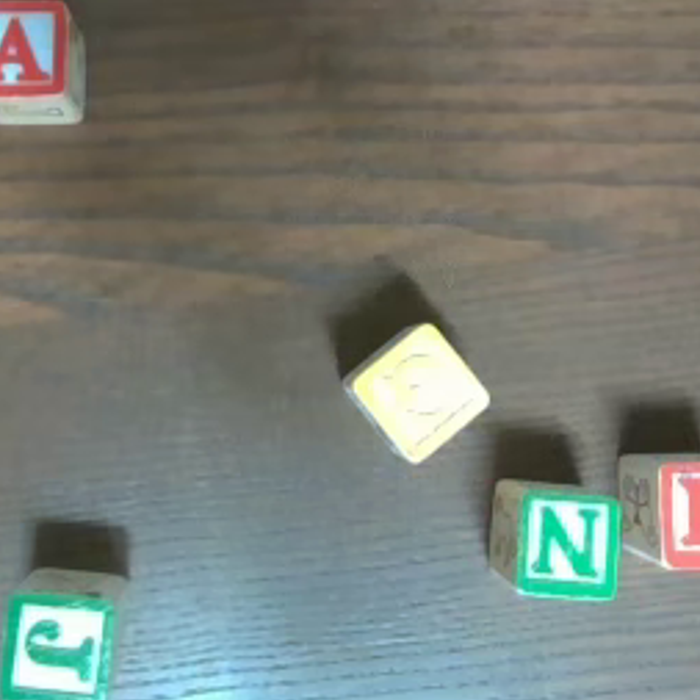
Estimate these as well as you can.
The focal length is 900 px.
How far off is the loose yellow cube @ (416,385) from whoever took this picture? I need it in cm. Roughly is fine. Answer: 26 cm
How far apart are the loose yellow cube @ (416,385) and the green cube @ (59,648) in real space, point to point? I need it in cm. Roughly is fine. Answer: 12 cm
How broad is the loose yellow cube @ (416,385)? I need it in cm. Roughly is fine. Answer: 3 cm
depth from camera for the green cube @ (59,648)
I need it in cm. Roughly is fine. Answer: 25 cm
